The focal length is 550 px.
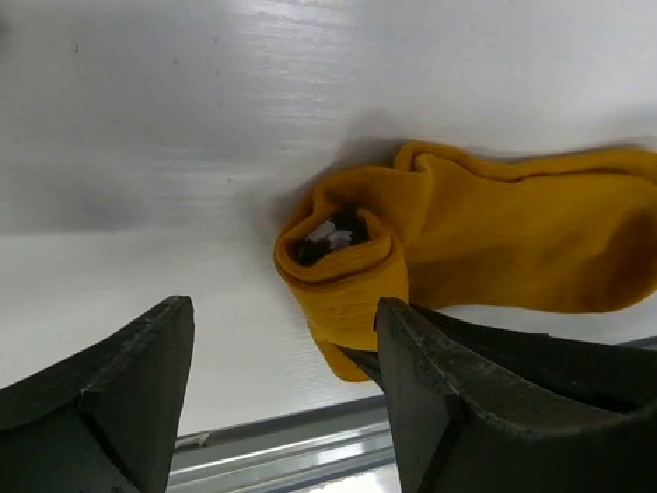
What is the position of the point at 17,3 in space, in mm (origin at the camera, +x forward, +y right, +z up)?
(106, -62, 49)

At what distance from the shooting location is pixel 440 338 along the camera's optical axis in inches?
4.28

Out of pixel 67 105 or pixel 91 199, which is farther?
pixel 91 199

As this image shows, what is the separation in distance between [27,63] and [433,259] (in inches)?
6.28

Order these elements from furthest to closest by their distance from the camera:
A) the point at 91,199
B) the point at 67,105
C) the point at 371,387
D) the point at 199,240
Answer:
1. the point at 371,387
2. the point at 199,240
3. the point at 91,199
4. the point at 67,105

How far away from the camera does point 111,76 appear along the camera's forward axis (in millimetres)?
125

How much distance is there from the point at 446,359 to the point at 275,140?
0.085 meters

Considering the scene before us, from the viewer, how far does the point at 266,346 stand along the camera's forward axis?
231 millimetres

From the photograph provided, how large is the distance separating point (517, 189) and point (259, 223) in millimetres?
97

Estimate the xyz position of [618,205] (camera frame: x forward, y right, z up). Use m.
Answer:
(0.230, 0.119, 0.017)

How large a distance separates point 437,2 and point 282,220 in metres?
0.080

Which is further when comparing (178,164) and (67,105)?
(178,164)

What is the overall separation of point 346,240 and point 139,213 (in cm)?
6.6

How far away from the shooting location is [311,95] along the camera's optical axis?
150 millimetres

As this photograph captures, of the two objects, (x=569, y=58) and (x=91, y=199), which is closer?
(x=91, y=199)

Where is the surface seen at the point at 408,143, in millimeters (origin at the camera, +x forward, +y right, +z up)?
(176, 25, 33)

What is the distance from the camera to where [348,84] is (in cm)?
15.2

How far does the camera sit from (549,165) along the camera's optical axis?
20.9 centimetres

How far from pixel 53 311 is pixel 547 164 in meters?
0.181

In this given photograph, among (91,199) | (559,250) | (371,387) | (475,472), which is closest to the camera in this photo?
(475,472)

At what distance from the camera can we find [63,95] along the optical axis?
0.404ft

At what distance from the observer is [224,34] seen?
0.420 ft

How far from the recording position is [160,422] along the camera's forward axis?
11.6 cm
